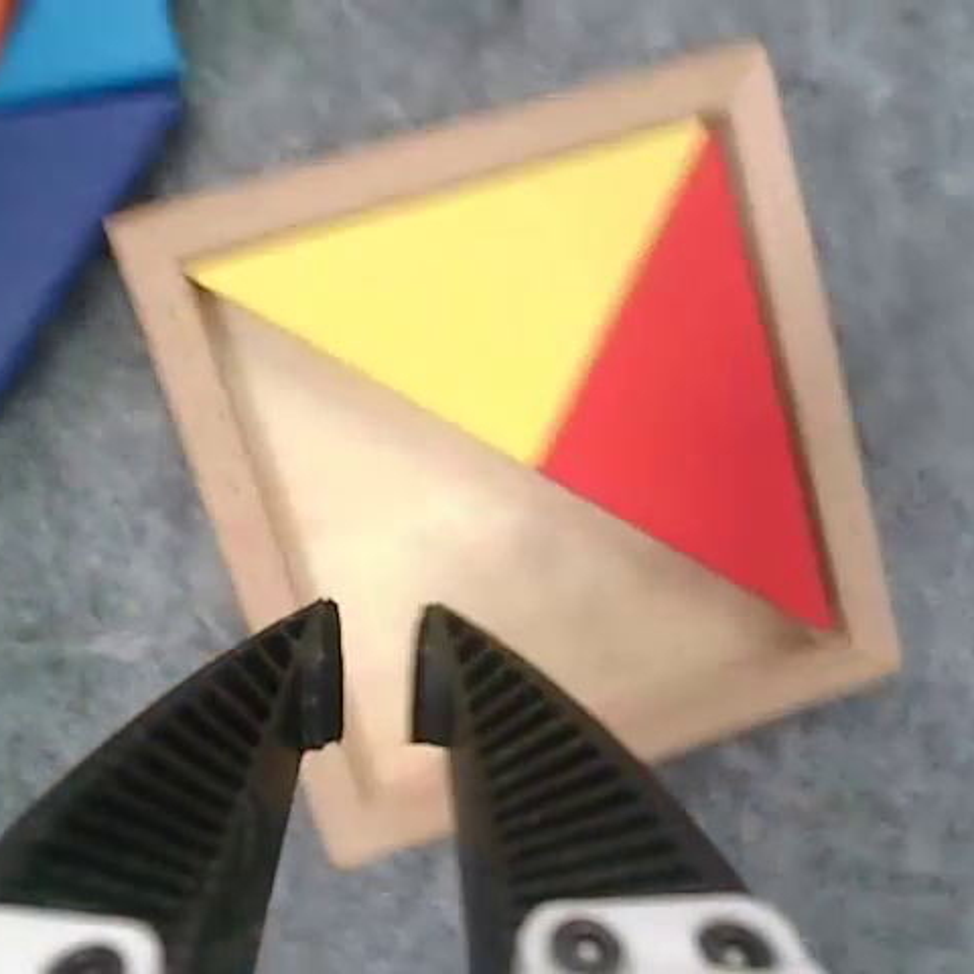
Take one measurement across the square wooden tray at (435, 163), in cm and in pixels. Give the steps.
True span ≈ 12.4 cm
Edge pixels: (433, 132), (647, 758)
Span in the image = sqrt((647 - 433)^2 + (758 - 132)^2) = 662 px
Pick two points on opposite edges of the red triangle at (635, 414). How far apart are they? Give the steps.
True span ≈ 4.3 cm
Edge pixels: (559, 432), (774, 382)
Span in the image = sqrt((774 - 559)^2 + (432 - 382)^2) = 221 px
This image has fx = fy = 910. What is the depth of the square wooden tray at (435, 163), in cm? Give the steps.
Depth = focal length * true span / span in the image = 910 * 12.4 / 662 = 17.0 cm
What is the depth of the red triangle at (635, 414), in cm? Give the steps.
Depth = focal length * true span / span in the image = 910 * 4.3 / 221 = 17.7 cm
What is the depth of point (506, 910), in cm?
7.9
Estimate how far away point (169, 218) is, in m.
0.154
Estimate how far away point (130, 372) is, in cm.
16.4
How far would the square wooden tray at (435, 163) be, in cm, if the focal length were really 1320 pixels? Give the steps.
Depth = focal length * true span / span in the image = 1320 * 12.4 / 662 = 24.7 cm
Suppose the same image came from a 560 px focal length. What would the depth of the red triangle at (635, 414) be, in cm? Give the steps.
Depth = focal length * true span / span in the image = 560 * 4.3 / 221 = 10.9 cm
